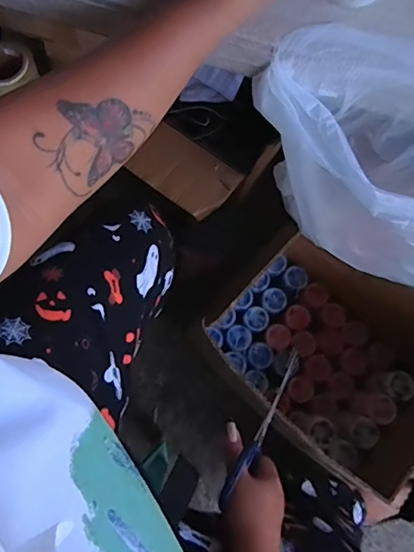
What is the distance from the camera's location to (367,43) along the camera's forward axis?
398 mm

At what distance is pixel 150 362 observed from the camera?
1045 mm

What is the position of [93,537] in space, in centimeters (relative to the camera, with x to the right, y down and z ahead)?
(-5.2, 11.6, 22.9)

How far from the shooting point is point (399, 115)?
42.6cm

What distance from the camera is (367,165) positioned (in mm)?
512

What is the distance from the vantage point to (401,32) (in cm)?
40.2

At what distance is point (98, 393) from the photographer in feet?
1.644

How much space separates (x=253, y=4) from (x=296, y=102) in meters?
0.095

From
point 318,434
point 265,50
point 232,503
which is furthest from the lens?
point 318,434

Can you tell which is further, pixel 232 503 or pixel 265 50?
pixel 232 503

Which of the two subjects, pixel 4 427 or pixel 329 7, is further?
pixel 329 7

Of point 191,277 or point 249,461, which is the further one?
point 191,277

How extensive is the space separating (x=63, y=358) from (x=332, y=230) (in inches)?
12.70

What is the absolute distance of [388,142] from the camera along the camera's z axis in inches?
18.35

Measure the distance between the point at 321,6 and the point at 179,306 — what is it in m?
0.719

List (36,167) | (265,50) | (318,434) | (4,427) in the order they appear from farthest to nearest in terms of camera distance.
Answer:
(318,434), (265,50), (36,167), (4,427)

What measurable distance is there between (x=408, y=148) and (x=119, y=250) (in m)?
0.320

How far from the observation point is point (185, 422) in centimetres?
107.6

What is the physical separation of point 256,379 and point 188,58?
0.728 metres

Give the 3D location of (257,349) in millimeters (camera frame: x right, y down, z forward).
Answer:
(97, 139, 982)

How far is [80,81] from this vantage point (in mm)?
308

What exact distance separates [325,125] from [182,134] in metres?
0.596

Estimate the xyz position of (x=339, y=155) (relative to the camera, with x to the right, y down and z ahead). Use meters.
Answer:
(0.115, -0.106, 0.418)
